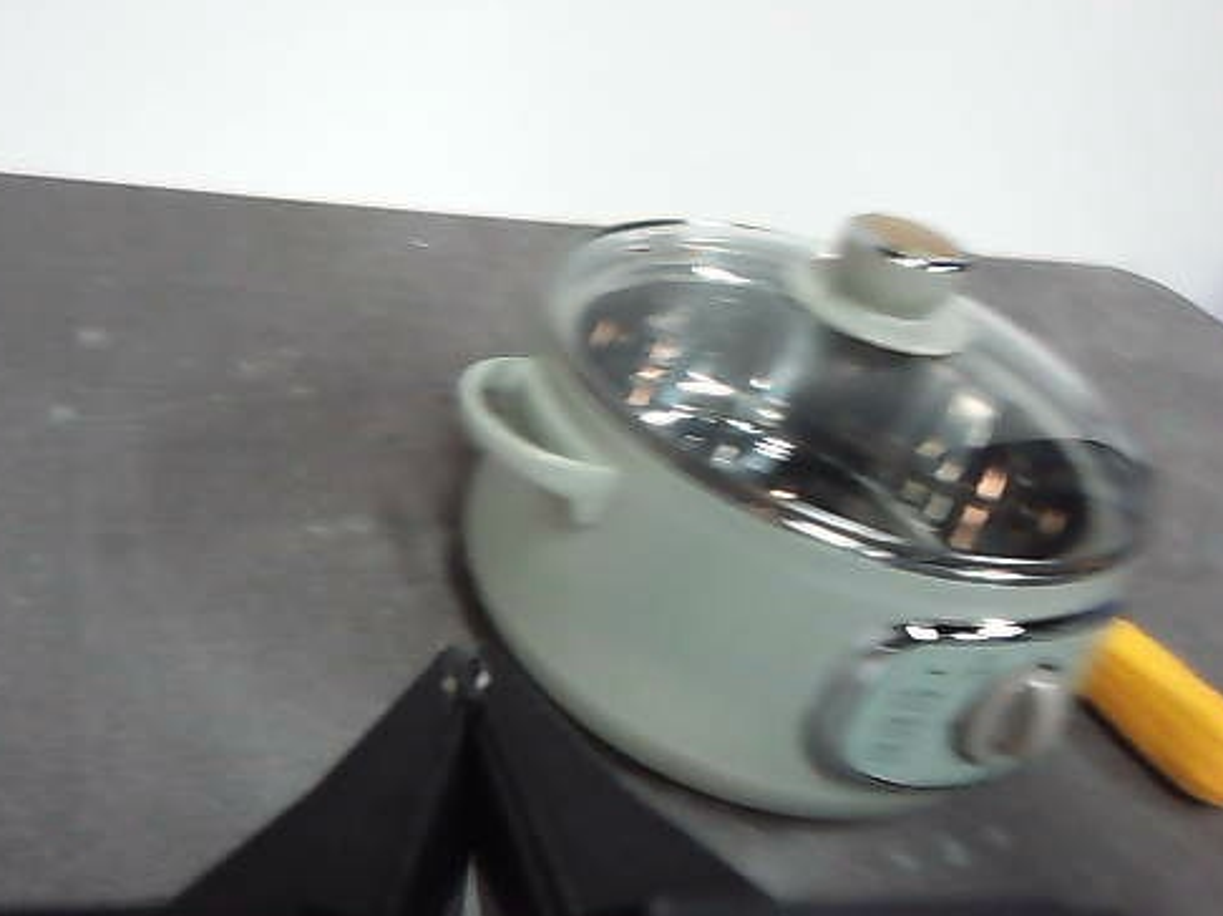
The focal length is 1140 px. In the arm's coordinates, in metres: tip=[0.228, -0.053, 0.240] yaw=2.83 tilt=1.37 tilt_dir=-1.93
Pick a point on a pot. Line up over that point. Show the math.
Pot: at (804, 522)
Where the gripper would land: below the picture
Gap right in the picture ≈ 0.125 m
Gap up in the picture ≈ 0.186 m
Picture right, in the arm's axes = (cos(yaw), sin(yaw)) = (cos(2.83), sin(2.83)) = (-0.952, 0.307)
Picture up, in the arm's axes = (-sin(yaw), cos(yaw)) = (-0.307, -0.952)
Move = gap right * picture right + gap up * picture up = 0.125 * (-0.952, 0.307) + 0.186 * (-0.307, -0.952) = (-0.176, -0.139) m
Goal = tip + move = (0.228, -0.053) + (-0.176, -0.139) = (0.052, -0.192) m
Length of the move = sqrt((-0.176)^2 + (-0.139)^2) = 0.224 m
Lined up before the move (within 0.02 m)? 0.224 >= 0.02, so no
